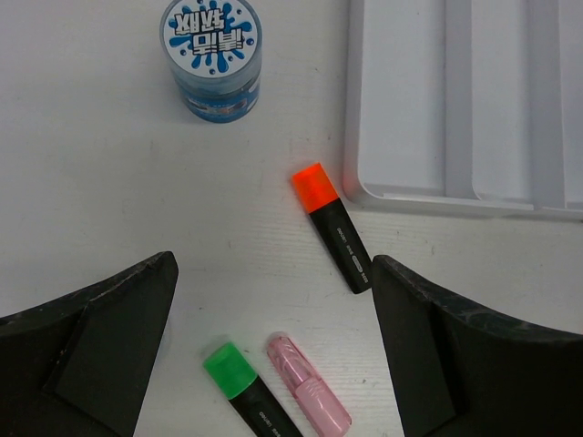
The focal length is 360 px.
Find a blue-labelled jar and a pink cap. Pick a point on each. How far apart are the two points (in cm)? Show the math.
Blue-labelled jar: at (211, 38), depth ≈ 22.2 cm
Pink cap: at (322, 409), depth ≈ 25.8 cm
Offset in the image plane ≈ 26.1 cm
Depth offset = 25.8 - 22.2 = 3.6 cm
Straight-line distance = sqrt(offset in the image plane^2 + depth offset^2) = sqrt(26.1^2 + 3.6^2) = 26.3 cm
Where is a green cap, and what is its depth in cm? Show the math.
Pixel: (228, 366)
Edges: (215, 351), (244, 389)
Size in pixels = sqrt((244 - 215)^2 + (389 - 351)^2) = 48 px
True size ≈ 3.4 cm
Depth = focal length * true size / size in pixels = 360 * 3.4 / 48 = 25.5 cm
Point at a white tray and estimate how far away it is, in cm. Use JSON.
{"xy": [465, 108], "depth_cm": 29.7}
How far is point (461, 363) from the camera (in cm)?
7.2
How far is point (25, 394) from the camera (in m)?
0.07
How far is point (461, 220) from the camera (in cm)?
29.8
